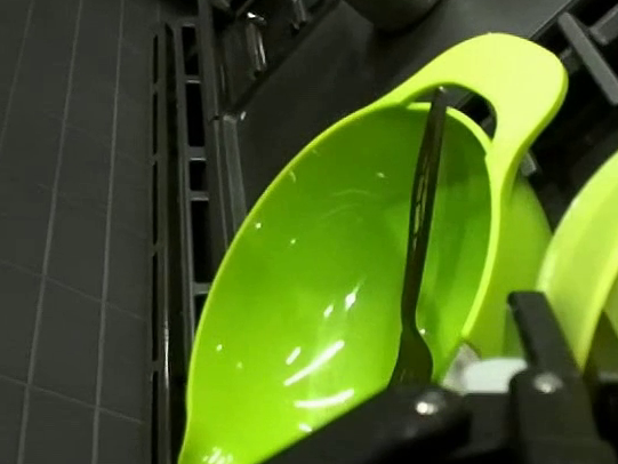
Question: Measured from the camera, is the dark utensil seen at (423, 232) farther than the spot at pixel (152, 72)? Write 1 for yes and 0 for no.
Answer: 0

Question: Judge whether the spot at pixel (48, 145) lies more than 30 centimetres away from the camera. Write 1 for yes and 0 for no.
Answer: 1

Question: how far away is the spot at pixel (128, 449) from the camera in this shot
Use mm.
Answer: 564 millimetres

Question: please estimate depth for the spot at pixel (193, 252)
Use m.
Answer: 0.677 metres

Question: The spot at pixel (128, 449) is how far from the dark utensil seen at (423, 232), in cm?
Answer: 29.9 centimetres

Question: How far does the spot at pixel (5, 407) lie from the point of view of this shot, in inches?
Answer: 20.6 inches

